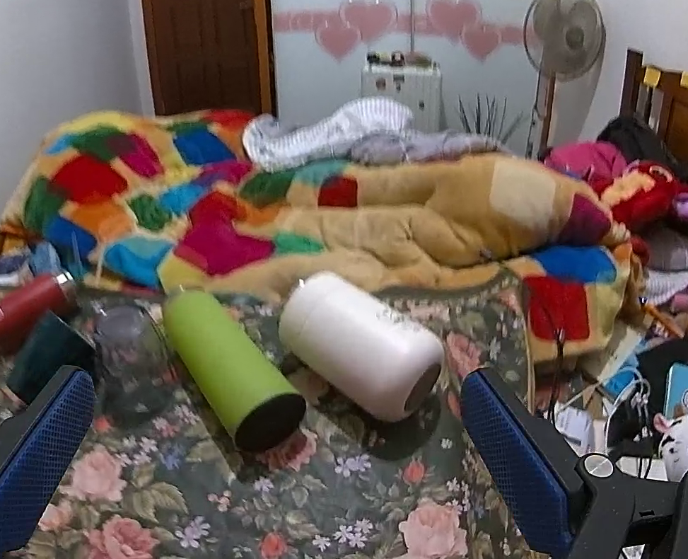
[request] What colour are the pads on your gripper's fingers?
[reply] Dark blue
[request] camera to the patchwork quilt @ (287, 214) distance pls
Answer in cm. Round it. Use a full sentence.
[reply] The patchwork quilt @ (287, 214) lies at roughly 80 centimetres from the camera.
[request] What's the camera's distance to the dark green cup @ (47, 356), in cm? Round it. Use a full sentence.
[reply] In camera coordinates, the dark green cup @ (47, 356) has a depth of 32 centimetres.
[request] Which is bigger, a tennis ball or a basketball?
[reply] A basketball is bigger than a tennis ball.
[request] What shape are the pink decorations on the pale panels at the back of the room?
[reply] They are heart-shaped.
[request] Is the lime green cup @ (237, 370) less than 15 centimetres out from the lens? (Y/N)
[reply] N
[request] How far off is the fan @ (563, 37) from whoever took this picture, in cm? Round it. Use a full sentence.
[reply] The fan @ (563, 37) is at a depth of 138 centimetres.
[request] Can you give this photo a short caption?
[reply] Drinkware on floral cloth in a cluttered bedroom
